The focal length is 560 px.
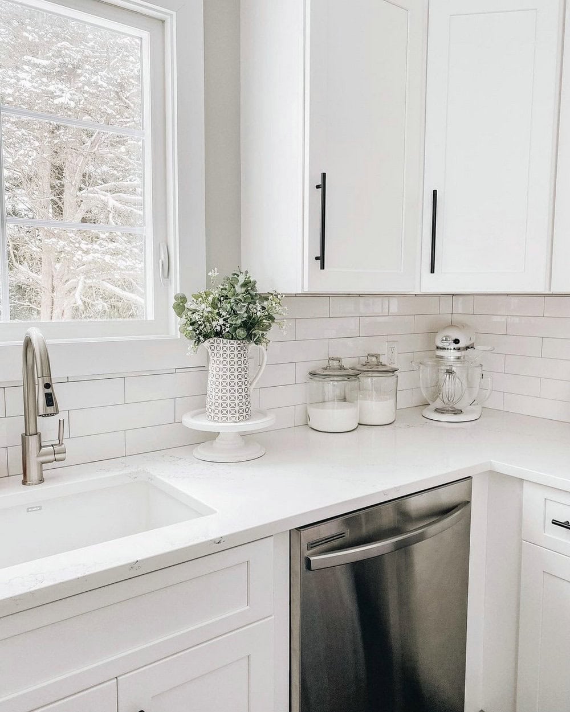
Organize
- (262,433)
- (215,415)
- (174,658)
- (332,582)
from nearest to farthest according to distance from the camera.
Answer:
1. (174,658)
2. (332,582)
3. (215,415)
4. (262,433)

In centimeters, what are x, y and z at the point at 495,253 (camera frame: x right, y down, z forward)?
(65, -31, 173)

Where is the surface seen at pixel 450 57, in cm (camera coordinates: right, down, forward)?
(50, -91, 171)

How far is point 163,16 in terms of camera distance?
1.55m

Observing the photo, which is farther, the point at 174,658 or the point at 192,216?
the point at 192,216

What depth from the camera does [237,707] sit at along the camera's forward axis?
1138 millimetres

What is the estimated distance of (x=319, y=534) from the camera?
122 centimetres

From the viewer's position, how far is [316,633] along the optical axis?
1.22 metres

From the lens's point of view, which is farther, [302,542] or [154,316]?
[154,316]

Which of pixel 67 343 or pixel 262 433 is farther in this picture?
pixel 262 433

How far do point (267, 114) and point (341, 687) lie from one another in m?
1.48

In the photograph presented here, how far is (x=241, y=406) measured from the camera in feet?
5.00

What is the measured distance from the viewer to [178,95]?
1.58 m

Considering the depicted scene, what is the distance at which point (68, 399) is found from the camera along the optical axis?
1.48 metres

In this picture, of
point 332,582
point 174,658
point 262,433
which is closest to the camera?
point 174,658

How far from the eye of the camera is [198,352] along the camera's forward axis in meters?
1.69

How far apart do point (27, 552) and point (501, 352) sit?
5.83ft

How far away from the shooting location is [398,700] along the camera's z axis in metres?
1.40

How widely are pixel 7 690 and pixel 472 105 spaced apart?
1830mm

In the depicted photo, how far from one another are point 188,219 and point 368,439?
872 mm

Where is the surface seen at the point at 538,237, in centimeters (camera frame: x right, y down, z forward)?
(75, -35, 167)

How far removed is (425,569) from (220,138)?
1.35 meters

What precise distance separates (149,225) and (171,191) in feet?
0.38
